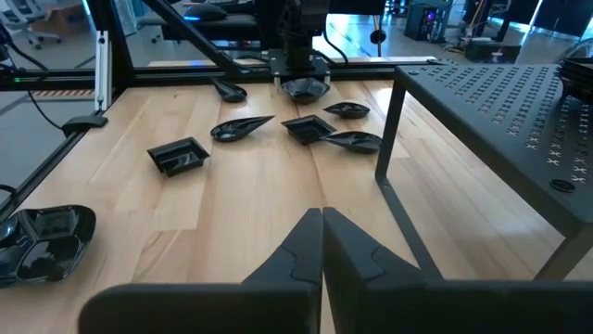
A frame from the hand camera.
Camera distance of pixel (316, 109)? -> 53.3 centimetres
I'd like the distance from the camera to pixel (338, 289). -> 8.0 centimetres
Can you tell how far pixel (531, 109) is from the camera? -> 21.5 centimetres
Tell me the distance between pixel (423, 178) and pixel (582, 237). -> 24.9 centimetres
